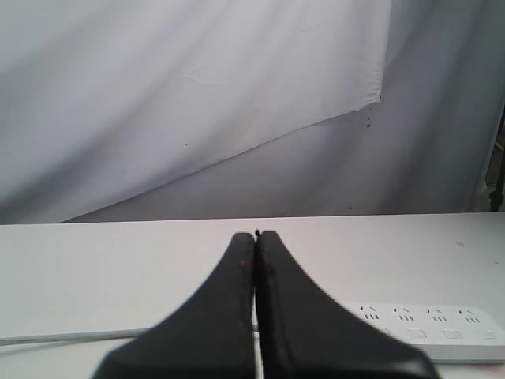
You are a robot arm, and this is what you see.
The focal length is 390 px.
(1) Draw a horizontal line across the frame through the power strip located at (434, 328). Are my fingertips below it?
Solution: No.
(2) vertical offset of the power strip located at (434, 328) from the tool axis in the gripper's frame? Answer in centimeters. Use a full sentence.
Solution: The up/down offset of the power strip located at (434, 328) from the tool axis, in the gripper's frame, is 24.4cm down.
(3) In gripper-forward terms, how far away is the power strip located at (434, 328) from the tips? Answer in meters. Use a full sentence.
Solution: The gripper's remaining advance to be level with the power strip located at (434, 328) is 0.248m.
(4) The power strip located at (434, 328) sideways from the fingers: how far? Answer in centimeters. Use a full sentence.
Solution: Measured left/right from the fingertips, the power strip located at (434, 328) sits 20.2cm right.
